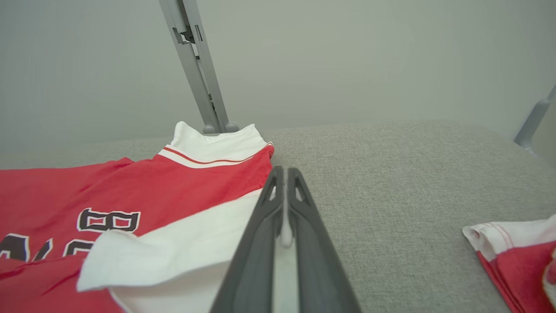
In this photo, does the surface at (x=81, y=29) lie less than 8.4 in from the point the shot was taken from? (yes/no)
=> no
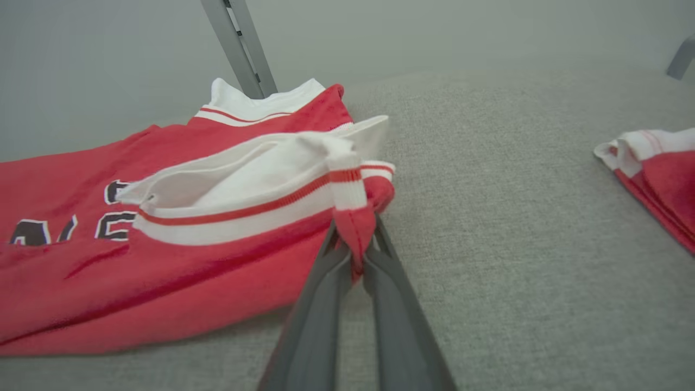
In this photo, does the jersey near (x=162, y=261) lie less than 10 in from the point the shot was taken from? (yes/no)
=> yes
